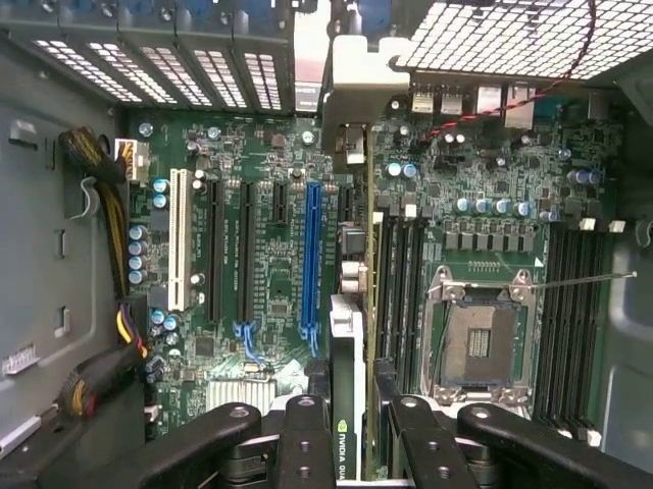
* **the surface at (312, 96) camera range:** 0.21 m
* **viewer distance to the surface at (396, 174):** 0.25 m
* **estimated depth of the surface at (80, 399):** 0.19 m
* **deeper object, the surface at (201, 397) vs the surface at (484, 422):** the surface at (201, 397)
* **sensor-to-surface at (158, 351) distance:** 0.26 m
